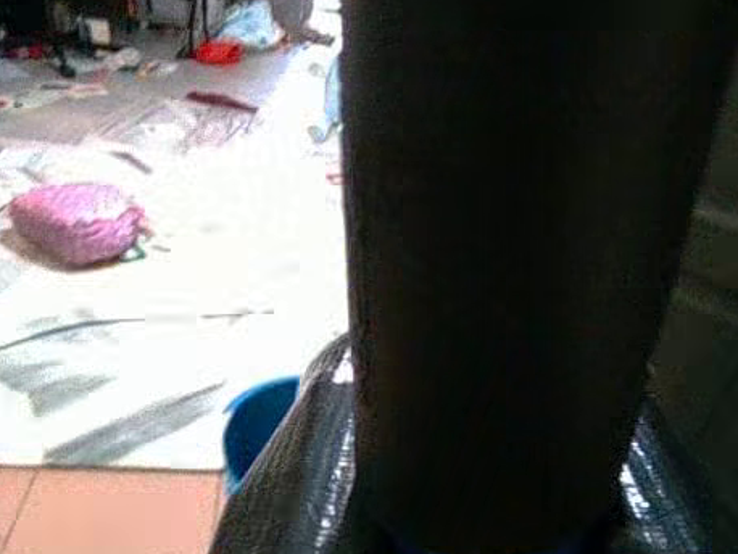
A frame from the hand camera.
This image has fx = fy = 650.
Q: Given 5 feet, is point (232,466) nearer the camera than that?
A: yep
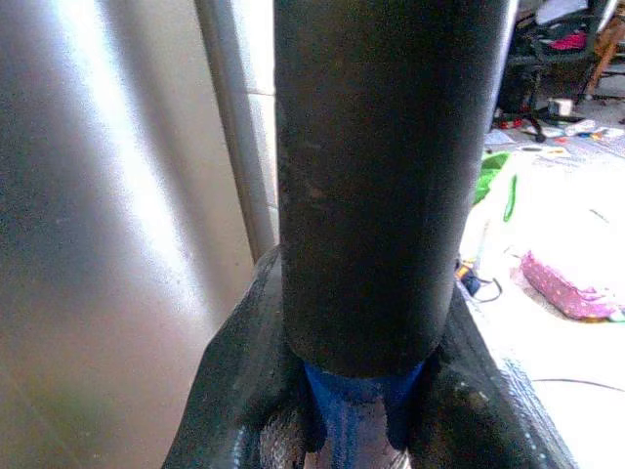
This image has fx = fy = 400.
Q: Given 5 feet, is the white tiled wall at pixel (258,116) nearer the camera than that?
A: yep
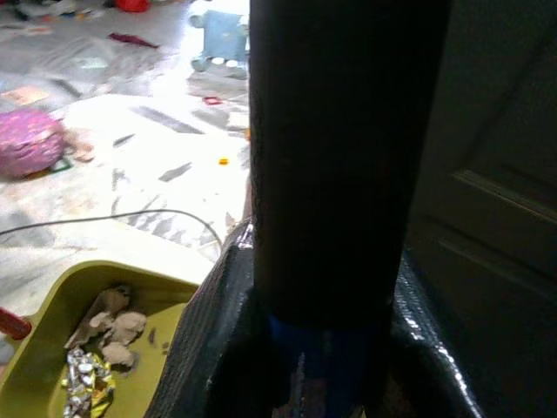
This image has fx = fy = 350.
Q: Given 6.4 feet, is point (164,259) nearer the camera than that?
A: yep
